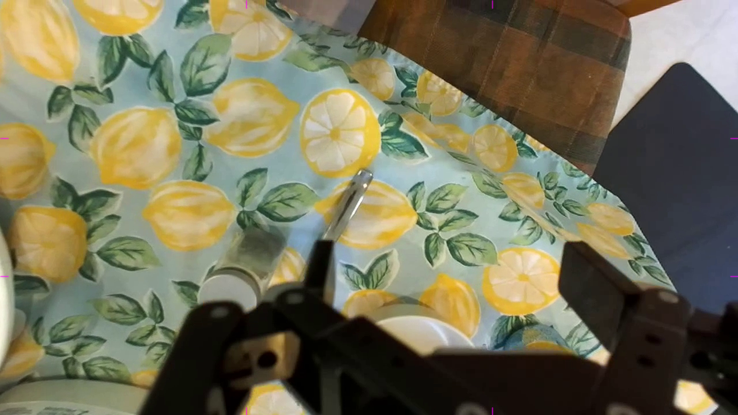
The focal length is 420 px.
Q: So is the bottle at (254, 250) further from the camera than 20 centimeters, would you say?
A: yes
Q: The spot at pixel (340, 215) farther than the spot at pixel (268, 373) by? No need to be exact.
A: 28 centimeters more distance.
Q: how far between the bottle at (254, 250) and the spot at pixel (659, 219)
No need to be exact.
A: 123 centimeters
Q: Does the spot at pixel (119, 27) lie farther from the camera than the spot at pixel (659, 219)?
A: no
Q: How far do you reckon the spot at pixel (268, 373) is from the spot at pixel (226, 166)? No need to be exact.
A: Roughly 30 centimeters.
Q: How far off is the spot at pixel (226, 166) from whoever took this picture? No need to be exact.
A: It's roughly 38 centimeters from the lens.
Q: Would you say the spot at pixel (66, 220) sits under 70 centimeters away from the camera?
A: yes
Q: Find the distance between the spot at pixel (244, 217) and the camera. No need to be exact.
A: 39 centimeters, roughly.
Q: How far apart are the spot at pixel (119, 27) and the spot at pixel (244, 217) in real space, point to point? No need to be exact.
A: They're about 19 centimeters apart.
